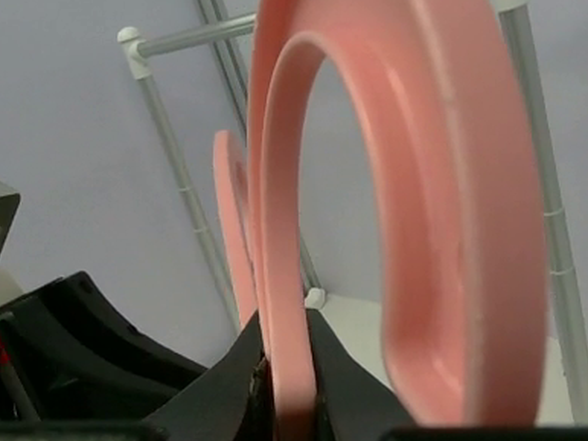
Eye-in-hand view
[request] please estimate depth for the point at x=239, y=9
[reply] Approx. 90.2 cm
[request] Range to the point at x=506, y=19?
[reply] Approx. 42.4 cm
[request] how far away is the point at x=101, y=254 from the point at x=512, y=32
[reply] Approx. 61.4 cm
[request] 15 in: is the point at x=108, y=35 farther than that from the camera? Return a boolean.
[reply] True
